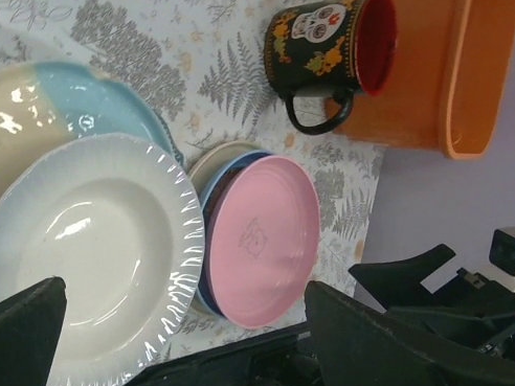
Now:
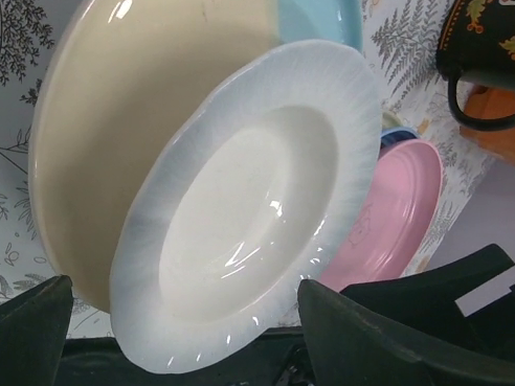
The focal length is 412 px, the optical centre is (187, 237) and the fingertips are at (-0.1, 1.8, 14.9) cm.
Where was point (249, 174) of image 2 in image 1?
[94, 236]
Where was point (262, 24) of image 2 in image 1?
[55, 135]
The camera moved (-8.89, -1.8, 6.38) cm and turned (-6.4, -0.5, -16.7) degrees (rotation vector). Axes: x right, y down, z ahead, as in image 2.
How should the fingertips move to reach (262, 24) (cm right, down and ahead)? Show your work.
Same point in image 1: (55, 135)
Lens distortion: small
Corrected for the turn = (55, 135) rotated by (6.4, 0.5, 16.7) degrees = (97, 51)
Disparity in x = 97 - 262 = -165 px
Pixels from centre = 97 - 187 = -90 px
Depth = (focal length × move right - pixels from centre × move ahead) / disparity = (412 × (-8.89) - (-90) × 6.38) / (-165) = (-3662.68 - (-574.2)) / (-165) = -3088.48 / (-165) = 18.7 cm
Right of the camera = (x - centre x) × depth / focal length = (262 - 187) × 18.7 / 412 = 3.4 cm
Down from the camera = (y - centre y) × depth / focal length = (24 - 237) × 18.7 / 412 = -9.7 cm
From the fingertips = (right, down, depth) - fingertips = (3.4, -9.7, 18.7) - (-0.1, 1.8, 14.9) = (3.5, -11.5, 3.8) cm
Between the fingers? no
